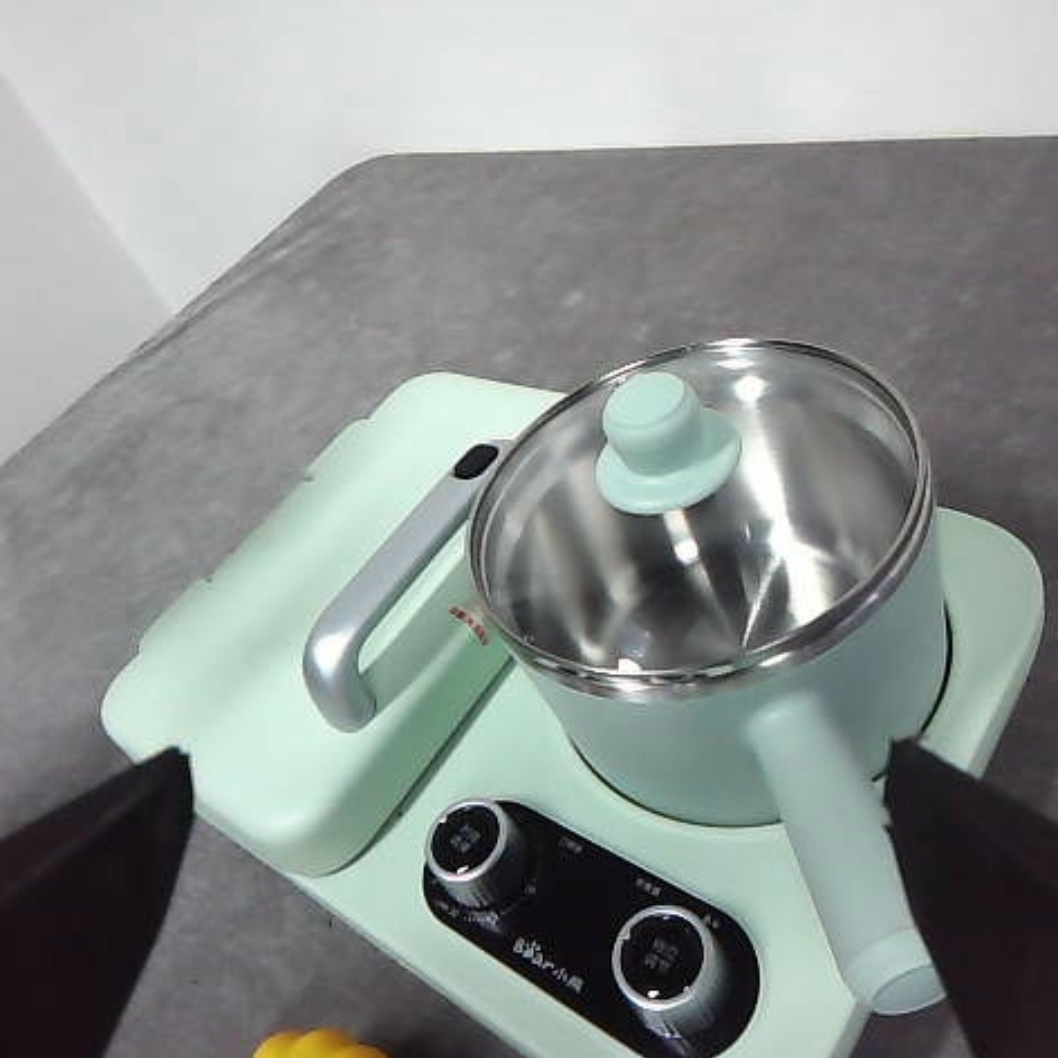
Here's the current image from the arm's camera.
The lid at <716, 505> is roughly 156 mm across.
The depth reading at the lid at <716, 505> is 328 mm.
